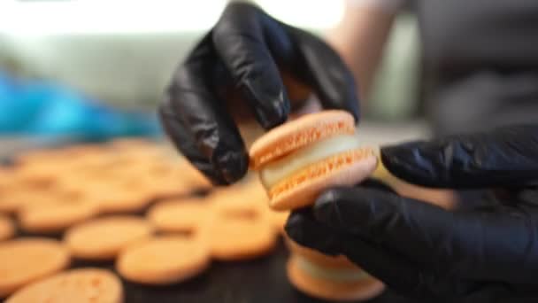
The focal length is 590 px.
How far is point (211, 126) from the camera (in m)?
0.27
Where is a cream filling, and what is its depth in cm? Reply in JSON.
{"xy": [305, 158], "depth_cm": 24.6}
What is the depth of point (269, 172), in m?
0.26
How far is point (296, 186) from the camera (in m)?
0.24
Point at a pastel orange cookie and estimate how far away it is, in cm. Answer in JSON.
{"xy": [310, 158], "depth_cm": 24.6}
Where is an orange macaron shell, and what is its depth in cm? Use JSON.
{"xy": [322, 178], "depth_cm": 23.3}
